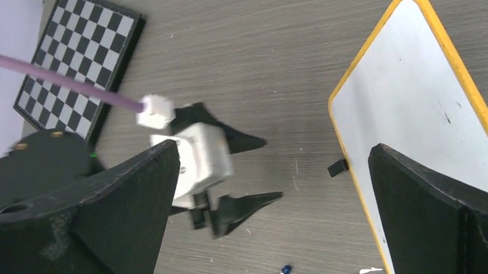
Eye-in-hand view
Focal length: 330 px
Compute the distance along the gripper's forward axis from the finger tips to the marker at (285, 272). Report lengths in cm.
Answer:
2.4 centimeters
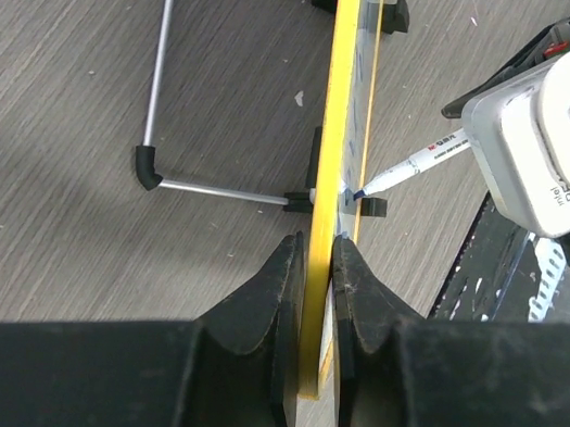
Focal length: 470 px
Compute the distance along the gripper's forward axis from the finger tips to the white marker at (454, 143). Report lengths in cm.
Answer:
8.6 centimeters
